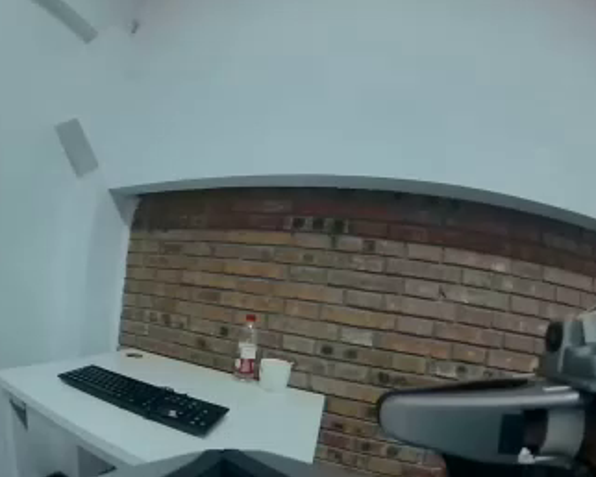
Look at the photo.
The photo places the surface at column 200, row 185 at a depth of 994 mm.
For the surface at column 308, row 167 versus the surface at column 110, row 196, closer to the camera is the surface at column 308, row 167.
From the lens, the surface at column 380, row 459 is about 748 mm away.
